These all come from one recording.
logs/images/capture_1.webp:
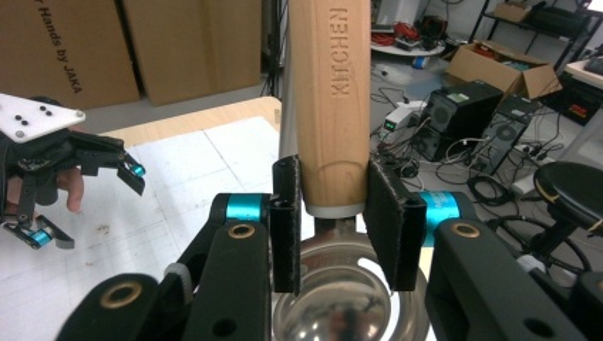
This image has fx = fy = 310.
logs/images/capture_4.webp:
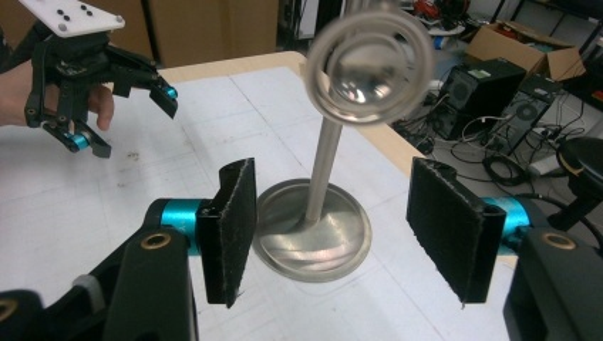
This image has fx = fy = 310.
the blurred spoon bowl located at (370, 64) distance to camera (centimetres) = 18
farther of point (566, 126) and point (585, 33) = point (585, 33)
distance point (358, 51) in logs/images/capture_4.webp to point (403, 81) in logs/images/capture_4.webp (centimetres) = 3
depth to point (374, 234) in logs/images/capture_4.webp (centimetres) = 37
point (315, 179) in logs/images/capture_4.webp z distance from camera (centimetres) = 31
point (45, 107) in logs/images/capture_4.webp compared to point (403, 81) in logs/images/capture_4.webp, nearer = point (403, 81) in logs/images/capture_4.webp
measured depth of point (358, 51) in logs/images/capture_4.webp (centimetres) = 18
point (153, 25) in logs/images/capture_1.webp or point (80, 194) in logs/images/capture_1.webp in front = point (80, 194) in logs/images/capture_1.webp
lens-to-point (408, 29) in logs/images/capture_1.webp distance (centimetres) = 287
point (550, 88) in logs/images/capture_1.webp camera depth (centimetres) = 232
